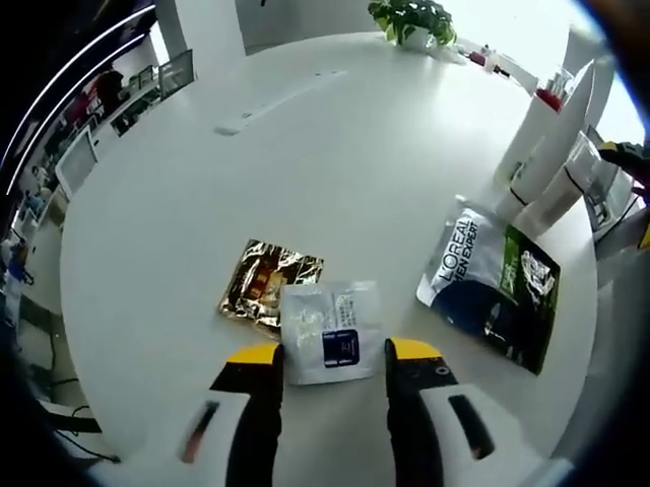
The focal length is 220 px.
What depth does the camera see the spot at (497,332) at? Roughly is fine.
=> 0.11 metres.
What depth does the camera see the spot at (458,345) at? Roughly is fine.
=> 0.11 metres.
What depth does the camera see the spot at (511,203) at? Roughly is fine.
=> 0.14 metres.
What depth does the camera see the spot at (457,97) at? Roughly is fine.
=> 0.29 metres.
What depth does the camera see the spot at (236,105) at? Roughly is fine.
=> 0.29 metres.
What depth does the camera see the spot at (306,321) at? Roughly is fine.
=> 0.12 metres.
